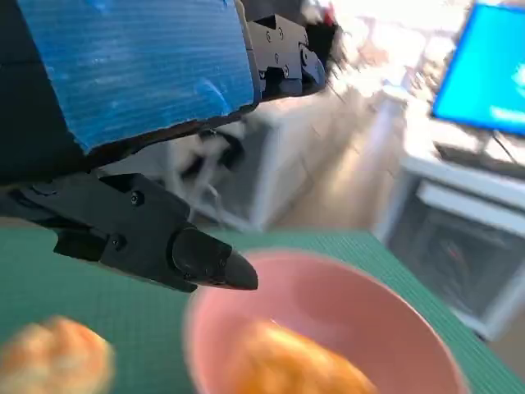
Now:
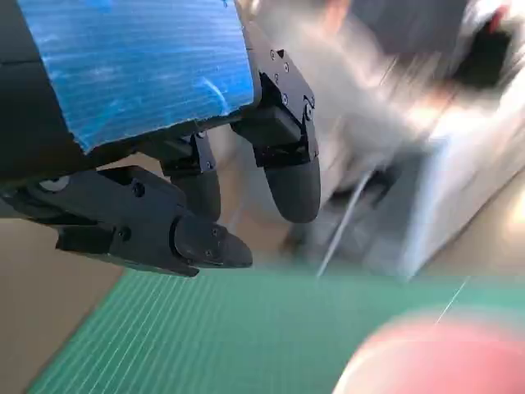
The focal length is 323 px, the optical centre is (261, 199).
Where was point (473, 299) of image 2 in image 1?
[297, 240]
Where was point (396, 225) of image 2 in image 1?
[246, 189]
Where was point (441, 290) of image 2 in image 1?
[277, 235]
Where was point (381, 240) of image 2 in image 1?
[234, 202]
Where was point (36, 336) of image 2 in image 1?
out of view
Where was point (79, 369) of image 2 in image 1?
out of view
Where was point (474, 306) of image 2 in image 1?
[297, 245]
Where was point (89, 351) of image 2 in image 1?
out of view
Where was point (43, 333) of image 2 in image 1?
out of view
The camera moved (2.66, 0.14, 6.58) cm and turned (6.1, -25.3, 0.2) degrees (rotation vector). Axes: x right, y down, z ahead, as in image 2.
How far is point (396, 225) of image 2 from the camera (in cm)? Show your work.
Match in image 1: (246, 189)
Lens distortion: small
With the camera's turn undone = (246, 189) rotated by (-6.1, 25.3, -0.2) degrees = (396, 224)
Shift in y = 224 − 225 = -1 px, too small to triangulate
Estimated depth ≈ 134.0 cm
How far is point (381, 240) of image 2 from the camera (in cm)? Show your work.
Match in image 1: (234, 202)
Lens distortion: small
With the camera's turn undone = (234, 202) rotated by (-6.1, 25.3, -0.2) degrees = (382, 238)
Shift in y = 238 − 240 = -2 px, too small to triangulate
Estimated depth ≈ 136.9 cm
